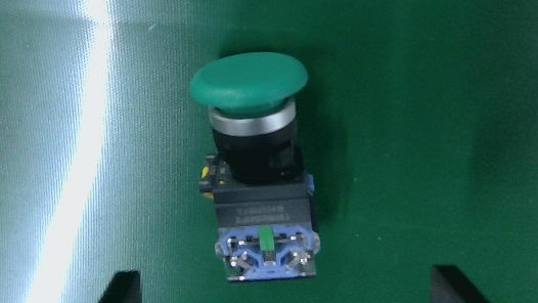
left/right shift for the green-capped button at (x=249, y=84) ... Left by 11 mm
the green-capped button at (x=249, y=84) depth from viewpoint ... 148 mm
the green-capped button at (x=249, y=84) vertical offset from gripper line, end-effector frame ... Up by 66 mm
